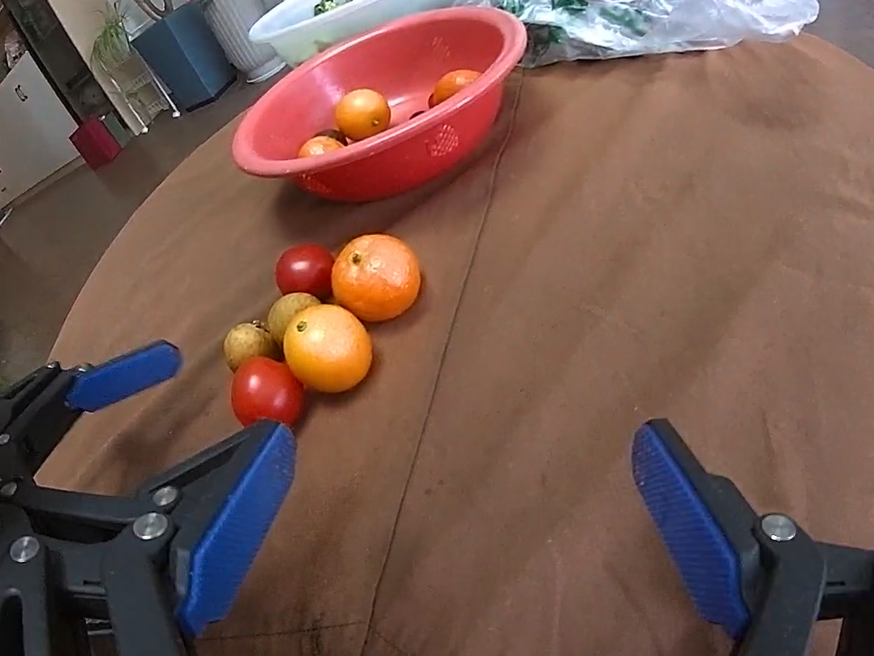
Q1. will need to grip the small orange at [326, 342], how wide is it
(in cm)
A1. 3.6

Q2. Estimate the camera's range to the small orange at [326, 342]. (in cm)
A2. 18.7

